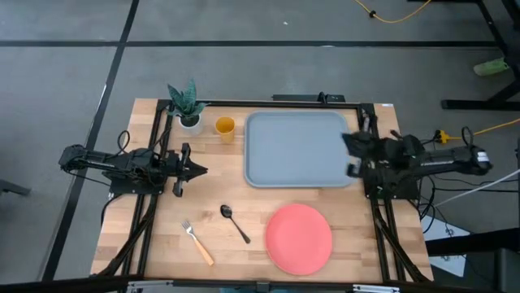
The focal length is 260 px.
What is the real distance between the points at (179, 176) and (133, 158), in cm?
15.0
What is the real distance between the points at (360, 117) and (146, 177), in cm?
74.2
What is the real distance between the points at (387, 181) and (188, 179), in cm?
68.9
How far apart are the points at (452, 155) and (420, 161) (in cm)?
8.7
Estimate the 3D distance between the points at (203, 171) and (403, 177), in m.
0.68
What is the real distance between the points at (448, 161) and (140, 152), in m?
0.92
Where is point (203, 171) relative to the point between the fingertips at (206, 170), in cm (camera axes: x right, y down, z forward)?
-0.9, 0.2, -0.9
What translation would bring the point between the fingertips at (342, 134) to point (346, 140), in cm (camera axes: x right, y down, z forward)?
1.2, 1.5, 0.3
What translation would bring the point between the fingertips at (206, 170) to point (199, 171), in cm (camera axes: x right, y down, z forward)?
-2.2, 0.2, -1.2
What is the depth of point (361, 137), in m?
0.71
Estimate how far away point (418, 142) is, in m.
0.71
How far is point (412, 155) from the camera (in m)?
0.70
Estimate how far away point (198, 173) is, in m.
0.87
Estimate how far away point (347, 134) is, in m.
0.70
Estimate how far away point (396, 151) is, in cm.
72.0
